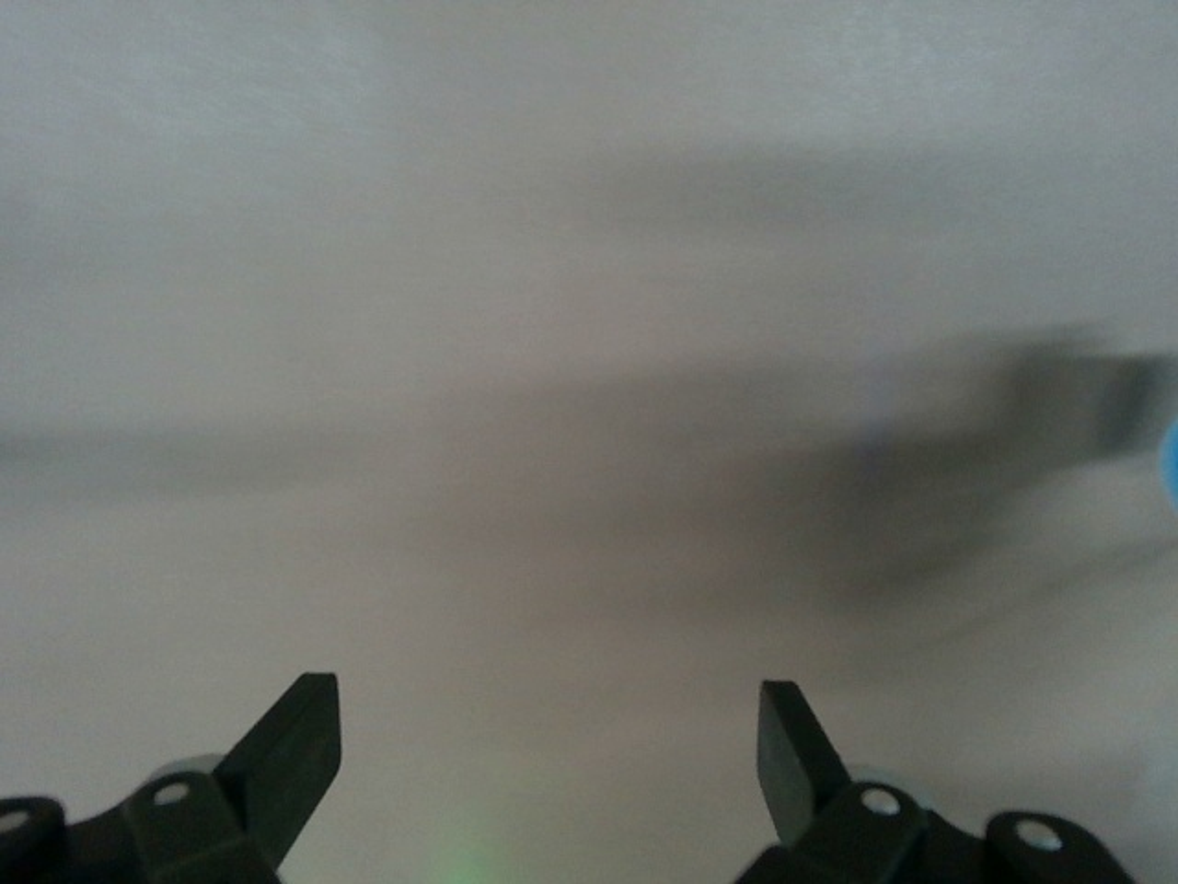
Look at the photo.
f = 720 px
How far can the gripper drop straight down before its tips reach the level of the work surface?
0.209 m

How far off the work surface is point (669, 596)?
0.000 m

